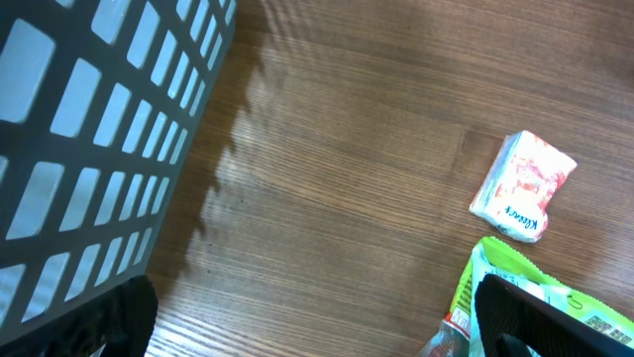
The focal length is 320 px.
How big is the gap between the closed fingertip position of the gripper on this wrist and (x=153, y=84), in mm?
150

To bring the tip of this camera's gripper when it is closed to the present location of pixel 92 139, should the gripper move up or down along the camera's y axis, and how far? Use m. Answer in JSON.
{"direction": "up", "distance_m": 0.052}

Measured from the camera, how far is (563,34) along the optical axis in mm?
289

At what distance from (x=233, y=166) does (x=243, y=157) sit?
0.037 ft

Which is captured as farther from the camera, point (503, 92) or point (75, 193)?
point (503, 92)

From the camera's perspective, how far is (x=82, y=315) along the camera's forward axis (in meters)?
0.07

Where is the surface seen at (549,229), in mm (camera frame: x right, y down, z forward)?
(199, 43, 274)

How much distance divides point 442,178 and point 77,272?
0.866ft

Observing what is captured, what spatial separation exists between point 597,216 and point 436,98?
173 mm

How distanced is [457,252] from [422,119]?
4.64 inches

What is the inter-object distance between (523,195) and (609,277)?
11.9 cm

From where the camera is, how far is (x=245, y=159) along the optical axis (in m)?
0.28

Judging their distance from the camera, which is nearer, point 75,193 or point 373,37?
point 75,193

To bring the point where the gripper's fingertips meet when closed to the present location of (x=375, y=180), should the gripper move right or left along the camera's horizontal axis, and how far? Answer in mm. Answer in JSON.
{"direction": "right", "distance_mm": 51}

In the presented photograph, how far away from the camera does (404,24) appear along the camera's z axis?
0.29m

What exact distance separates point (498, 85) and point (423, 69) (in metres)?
0.07

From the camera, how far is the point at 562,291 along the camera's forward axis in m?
0.24

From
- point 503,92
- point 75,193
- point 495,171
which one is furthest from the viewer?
point 503,92

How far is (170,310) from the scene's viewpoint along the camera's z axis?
0.27 metres

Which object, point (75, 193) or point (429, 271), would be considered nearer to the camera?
point (75, 193)

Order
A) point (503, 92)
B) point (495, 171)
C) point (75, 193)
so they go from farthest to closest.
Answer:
point (503, 92) → point (495, 171) → point (75, 193)

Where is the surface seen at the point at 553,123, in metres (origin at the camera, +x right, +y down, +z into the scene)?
(0.208, -0.050, 0.282)

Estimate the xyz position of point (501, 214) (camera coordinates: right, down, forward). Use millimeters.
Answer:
(141, 27, 245)

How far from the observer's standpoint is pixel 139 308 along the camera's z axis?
0.285 feet

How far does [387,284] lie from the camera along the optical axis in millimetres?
269

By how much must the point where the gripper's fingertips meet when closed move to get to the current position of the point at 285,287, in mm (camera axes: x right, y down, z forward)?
(-26, 56, 173)

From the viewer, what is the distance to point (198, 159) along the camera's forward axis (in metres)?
0.28
